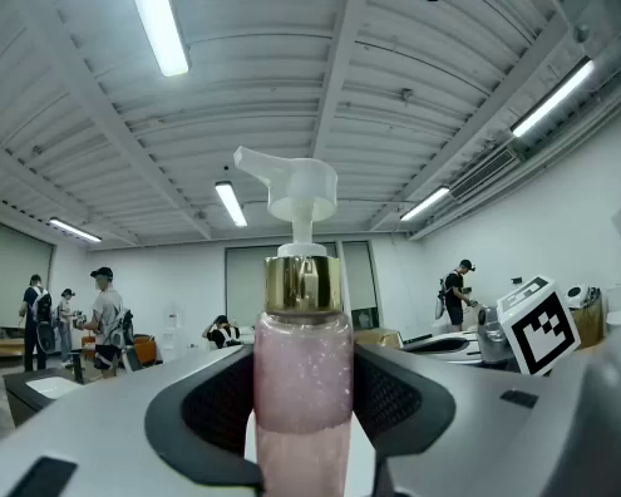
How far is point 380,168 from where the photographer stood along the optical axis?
2.47 meters

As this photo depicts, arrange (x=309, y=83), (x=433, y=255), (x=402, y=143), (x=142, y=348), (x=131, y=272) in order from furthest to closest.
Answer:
1. (x=433, y=255)
2. (x=131, y=272)
3. (x=142, y=348)
4. (x=402, y=143)
5. (x=309, y=83)

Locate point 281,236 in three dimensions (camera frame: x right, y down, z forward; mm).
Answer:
(-639, -266, 4160)

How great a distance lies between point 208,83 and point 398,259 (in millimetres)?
4642

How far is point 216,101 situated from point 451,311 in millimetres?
4290

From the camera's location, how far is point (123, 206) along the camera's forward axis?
2290mm

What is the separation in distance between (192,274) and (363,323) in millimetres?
3879

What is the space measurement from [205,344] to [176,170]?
10.393 feet

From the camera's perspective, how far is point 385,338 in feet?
8.19

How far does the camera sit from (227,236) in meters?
3.74

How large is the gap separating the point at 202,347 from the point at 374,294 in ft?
12.62

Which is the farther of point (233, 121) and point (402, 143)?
point (402, 143)

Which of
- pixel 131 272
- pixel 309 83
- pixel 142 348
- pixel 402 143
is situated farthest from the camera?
pixel 131 272

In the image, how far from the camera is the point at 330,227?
415.6 centimetres

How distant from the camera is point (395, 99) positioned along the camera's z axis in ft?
4.66

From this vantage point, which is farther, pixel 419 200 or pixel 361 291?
pixel 361 291

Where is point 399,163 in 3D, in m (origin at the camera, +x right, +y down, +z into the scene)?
(1.229, -1.158, 2.366)

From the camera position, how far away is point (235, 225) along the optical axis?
3704 mm

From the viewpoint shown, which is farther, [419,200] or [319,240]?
[319,240]

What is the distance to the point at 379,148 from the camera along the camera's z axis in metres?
2.08

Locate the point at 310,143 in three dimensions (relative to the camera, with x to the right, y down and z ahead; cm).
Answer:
(0.9, -114.6, 192.0)

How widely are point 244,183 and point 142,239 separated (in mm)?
3113

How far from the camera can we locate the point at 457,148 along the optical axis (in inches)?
72.18
